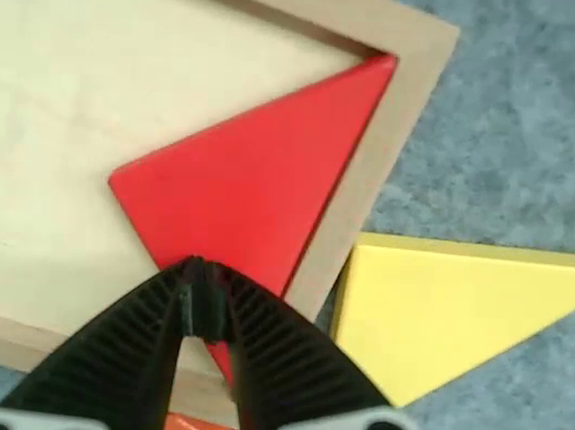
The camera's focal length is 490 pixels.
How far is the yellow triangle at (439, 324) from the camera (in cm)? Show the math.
Real size ≈ 5.2 cm
Endpoints: (331, 313), (533, 334)
Size in the image = √((533 - 331)² + (334 - 313)²) = 203 px
Depth = focal length · real size / size in the image = 490 · 5.2 / 203 = 12.6 cm
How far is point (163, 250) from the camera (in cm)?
12.4
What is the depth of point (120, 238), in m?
0.13
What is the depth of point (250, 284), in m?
0.11
